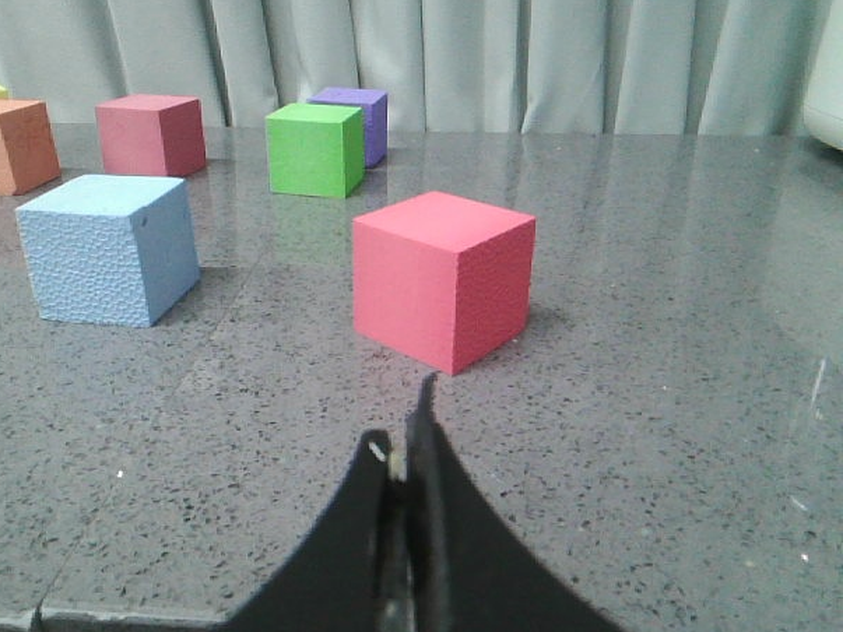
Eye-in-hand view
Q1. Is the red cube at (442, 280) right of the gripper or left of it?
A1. right

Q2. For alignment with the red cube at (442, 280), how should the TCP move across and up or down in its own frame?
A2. right 0.017 m / down 0.026 m

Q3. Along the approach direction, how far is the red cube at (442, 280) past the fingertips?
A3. ~0.174 m

